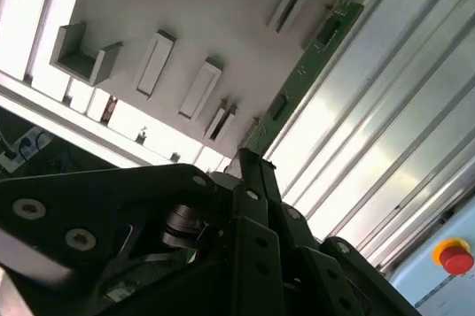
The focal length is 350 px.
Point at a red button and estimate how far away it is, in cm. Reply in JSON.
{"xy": [455, 258], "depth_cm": 35.0}
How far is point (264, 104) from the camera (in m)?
0.329
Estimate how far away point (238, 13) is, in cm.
29.1
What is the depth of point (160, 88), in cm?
32.5
